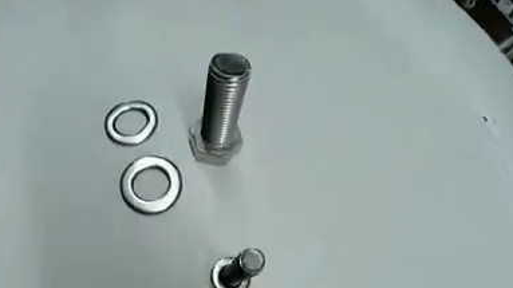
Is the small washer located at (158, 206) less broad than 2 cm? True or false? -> False.
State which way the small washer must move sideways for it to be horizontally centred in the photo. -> right
